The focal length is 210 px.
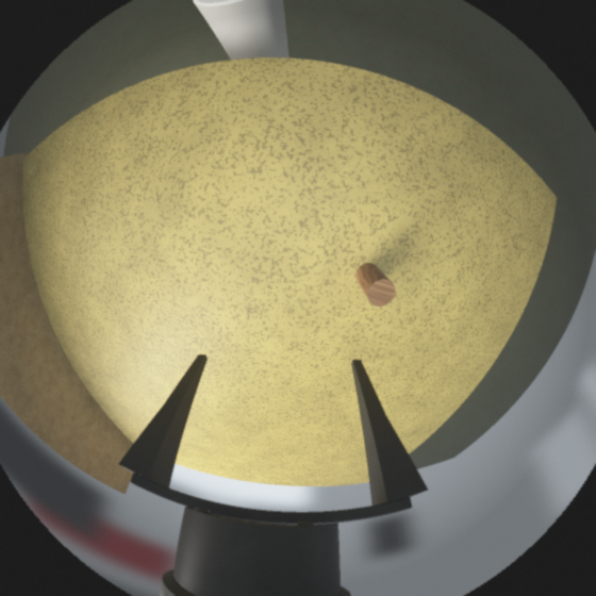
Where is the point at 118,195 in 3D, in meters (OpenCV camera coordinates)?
(-0.187, -0.107, 0.146)

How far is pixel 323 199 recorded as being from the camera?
158mm

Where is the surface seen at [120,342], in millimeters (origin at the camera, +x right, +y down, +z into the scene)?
(-269, 67, 238)

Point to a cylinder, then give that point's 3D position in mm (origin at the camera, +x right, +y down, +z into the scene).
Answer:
(375, 284), at (57, -10, 150)

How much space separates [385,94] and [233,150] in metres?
0.140

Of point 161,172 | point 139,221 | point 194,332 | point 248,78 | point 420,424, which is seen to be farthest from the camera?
point 420,424

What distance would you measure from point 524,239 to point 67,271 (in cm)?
65.2

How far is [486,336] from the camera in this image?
0.746ft

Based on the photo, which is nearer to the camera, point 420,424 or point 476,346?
point 476,346

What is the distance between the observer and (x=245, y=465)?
0.441m

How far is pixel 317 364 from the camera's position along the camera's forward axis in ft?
0.788

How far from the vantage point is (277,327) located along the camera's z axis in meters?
0.216

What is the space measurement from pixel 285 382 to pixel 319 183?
0.747 ft

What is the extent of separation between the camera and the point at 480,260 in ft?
0.574

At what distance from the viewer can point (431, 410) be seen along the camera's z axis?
0.309 meters

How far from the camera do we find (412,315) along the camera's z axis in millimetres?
208

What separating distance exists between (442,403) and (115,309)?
1.831ft

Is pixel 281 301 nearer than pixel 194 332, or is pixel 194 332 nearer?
pixel 281 301
